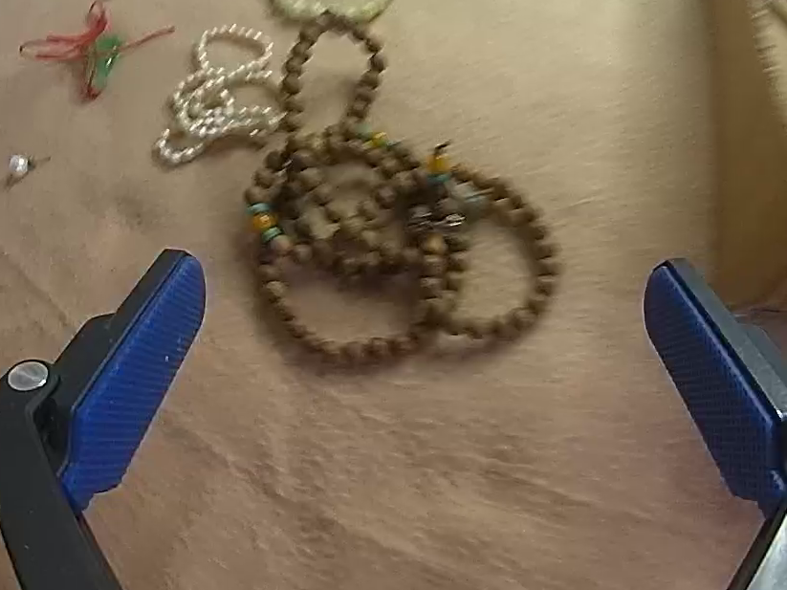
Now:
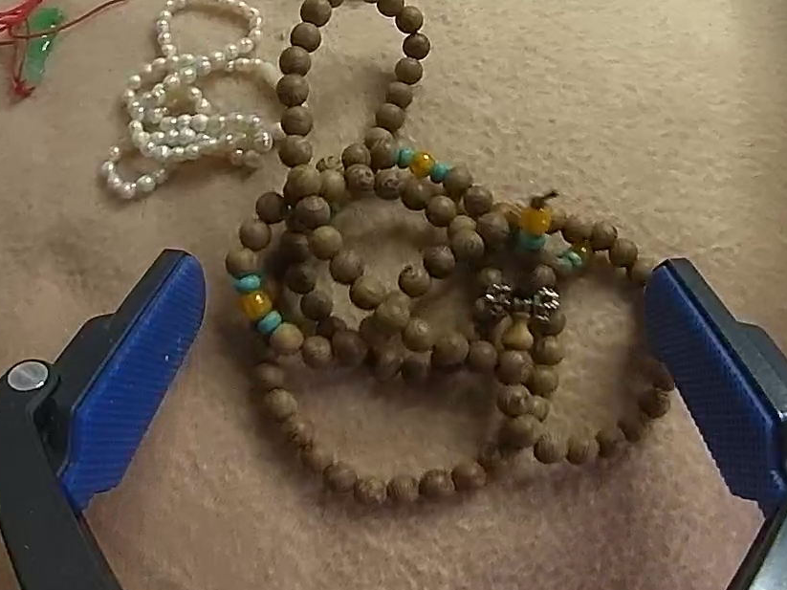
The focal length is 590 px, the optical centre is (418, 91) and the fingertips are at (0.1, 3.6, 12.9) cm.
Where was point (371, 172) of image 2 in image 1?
[342, 141]
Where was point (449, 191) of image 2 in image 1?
[395, 156]
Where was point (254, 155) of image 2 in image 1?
[265, 134]
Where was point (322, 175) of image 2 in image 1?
[309, 140]
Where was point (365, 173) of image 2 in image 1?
[338, 141]
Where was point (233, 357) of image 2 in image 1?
[244, 262]
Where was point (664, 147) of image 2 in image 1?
[553, 132]
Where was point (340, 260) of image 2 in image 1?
[318, 190]
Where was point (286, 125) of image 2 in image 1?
[287, 107]
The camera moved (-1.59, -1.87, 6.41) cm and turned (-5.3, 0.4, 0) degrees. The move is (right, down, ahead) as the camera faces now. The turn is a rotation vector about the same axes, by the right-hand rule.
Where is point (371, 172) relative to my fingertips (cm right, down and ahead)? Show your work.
Match in image 1: (342, 141)
Lens distortion: small
Without the rotation = (342, 141) rotated by (5.3, -0.4, 0) degrees = (338, 86)
Disparity in y = 86 - 172 = -86 px
Pixels from centre = 86 - 91 = -5 px
Depth = (focal length * move down - pixels from centre * move ahead) / disparity = (590 * (-1.87) - (-5) * 6.41) / (-86) = (-1103.3 - (-32.05)) / (-86) = -1071.25 / (-86) = 12.5 cm
Right of the camera = (x - centre x) * depth / focal length = (371 - 418) * 12.5 / 590 = -1.0 cm
Down from the camera = (y - centre y) * depth / focal length = (172 - 91) * 12.5 / 590 = 1.7 cm
Offset = (right, down, depth) - fingertips = (-1.0, 1.7, 12.5) - (0.1, 3.6, 12.9) = (-1.1, -1.9, -0.4) cm
Between the fingers? no
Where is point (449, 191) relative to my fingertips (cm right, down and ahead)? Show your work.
Match in image 1: (395, 156)
Lens distortion: small
Without the rotation = (395, 156) rotated by (5.3, -0.4, 0) degrees = (391, 101)
Disparity in y = 101 - 191 = -90 px
Pixels from centre = 101 - 91 = 10 px
Depth = (focal length * move down - pixels from centre * move ahead) / disparity = (590 * (-1.87) - 10 * 6.41) / (-90) = (-1103.3 - 64.1) / (-90) = -1167.4 / (-90) = 13.0 cm
Right of the camera = (x - centre x) * depth / focal length = (449 - 418) * 13.0 / 590 = 0.7 cm
Down from the camera = (y - centre y) * depth / focal length = (191 - 91) * 13.0 / 590 = 2.2 cm
Offset = (right, down, depth) - fingertips = (0.7, 2.2, 13.0) - (0.1, 3.6, 12.9) = (0.6, -1.4, 0.1) cm
Between the fingers? maybe
